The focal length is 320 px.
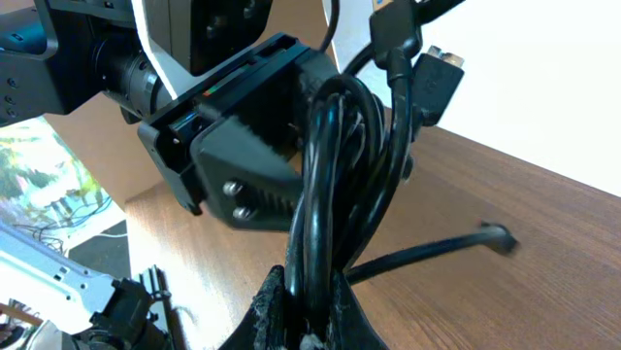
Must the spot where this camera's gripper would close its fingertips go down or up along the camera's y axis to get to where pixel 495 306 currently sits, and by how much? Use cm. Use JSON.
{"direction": "down", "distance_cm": 15.5}

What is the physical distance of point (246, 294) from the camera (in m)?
0.570

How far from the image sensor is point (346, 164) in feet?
0.342

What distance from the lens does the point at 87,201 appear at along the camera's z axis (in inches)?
92.40

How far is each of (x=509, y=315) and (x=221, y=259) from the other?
51.1cm

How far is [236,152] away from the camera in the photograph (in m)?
0.130

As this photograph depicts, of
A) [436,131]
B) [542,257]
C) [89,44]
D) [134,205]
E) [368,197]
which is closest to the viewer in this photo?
[368,197]

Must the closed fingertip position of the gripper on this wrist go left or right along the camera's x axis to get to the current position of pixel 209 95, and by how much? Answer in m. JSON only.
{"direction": "left", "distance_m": 0.045}

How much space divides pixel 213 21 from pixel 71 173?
2.679 meters

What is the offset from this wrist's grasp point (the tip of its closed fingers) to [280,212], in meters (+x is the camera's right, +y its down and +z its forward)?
(-0.012, -0.017, 0.048)

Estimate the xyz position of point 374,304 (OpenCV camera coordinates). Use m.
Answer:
(0.104, 0.206, 0.495)

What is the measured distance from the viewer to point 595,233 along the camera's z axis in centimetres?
49.2

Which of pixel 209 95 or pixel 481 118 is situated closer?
pixel 209 95

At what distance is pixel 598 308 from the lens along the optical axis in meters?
0.412

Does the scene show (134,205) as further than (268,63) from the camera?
Yes

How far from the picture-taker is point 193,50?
12.1cm

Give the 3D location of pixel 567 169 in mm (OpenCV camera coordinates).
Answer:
(486, -7, 585)

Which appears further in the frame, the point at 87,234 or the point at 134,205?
the point at 87,234

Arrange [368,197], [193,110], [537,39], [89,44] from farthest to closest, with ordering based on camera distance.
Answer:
1. [537,39]
2. [89,44]
3. [193,110]
4. [368,197]

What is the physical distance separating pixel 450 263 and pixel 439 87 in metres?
0.460

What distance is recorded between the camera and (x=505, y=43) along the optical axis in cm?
57.2

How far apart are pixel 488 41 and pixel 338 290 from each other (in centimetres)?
68.1

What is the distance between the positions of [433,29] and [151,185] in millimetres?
875

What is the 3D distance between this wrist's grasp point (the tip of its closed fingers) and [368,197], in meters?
0.034

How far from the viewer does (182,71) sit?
0.491 ft

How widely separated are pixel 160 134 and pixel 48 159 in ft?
8.643

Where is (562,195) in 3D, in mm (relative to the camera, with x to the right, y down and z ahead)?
(456, 40, 559)
